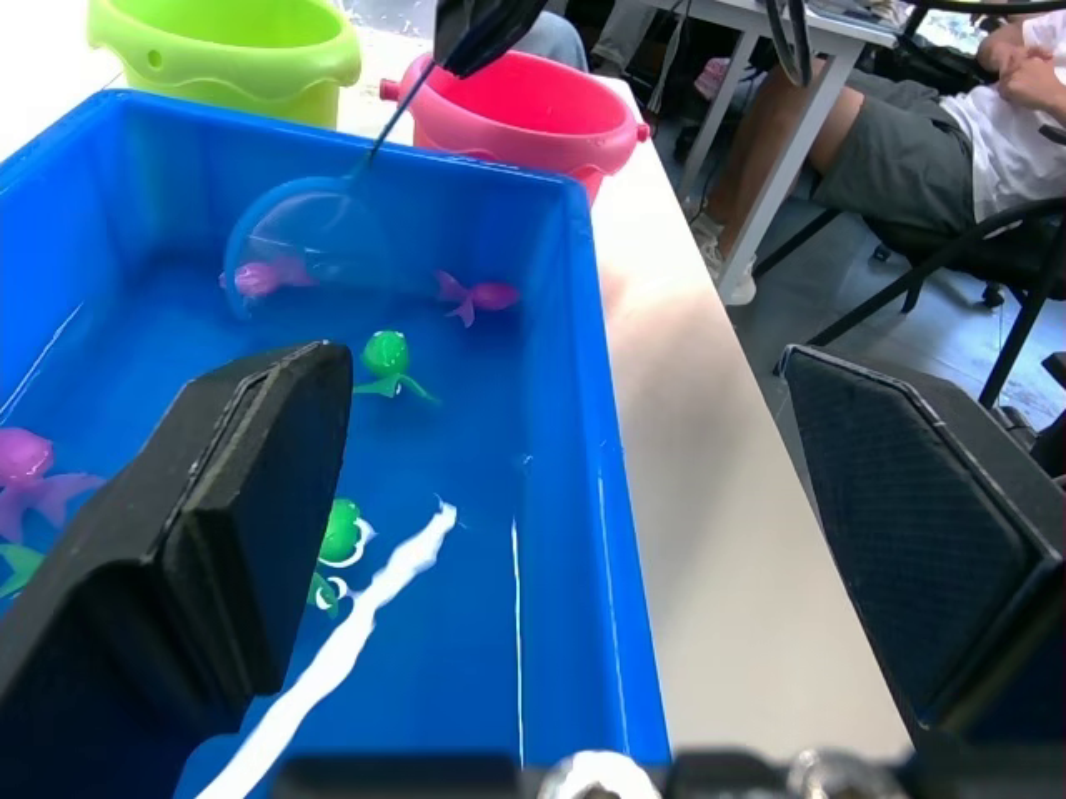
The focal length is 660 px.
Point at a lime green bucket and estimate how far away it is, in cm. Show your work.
Pixel: (260, 57)
Edge pixels: (124, 64), (358, 64)
Apparent size = 358 - 124 = 234 px
True size ~ 9.6 cm
Depth = focal length * true size / apparent size = 660 * 9.6 / 234 = 27.1 cm
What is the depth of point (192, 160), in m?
0.257
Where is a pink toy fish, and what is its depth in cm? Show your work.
Pixel: (487, 295)
Edge pixels: (468, 327), (477, 285)
Apparent size = sqrt((477 - 468)**2 + (327 - 285)**2) = 43 px
True size ~ 1.9 cm
Depth = focal length * true size / apparent size = 660 * 1.9 / 43 = 29.2 cm
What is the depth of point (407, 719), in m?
0.172
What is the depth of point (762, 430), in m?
0.319
